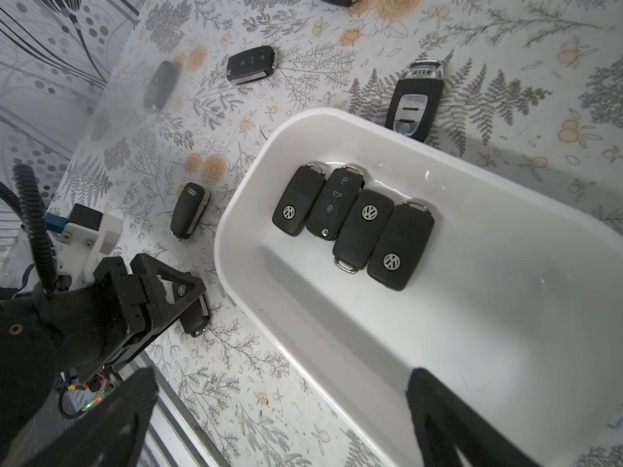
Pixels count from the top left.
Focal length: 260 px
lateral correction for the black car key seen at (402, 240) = right
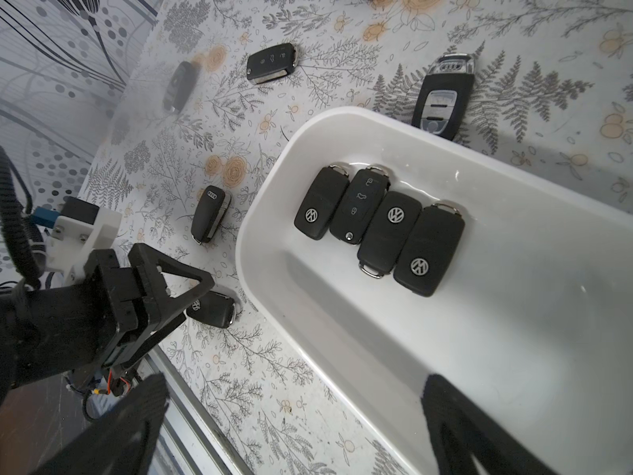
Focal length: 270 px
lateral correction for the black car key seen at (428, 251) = right
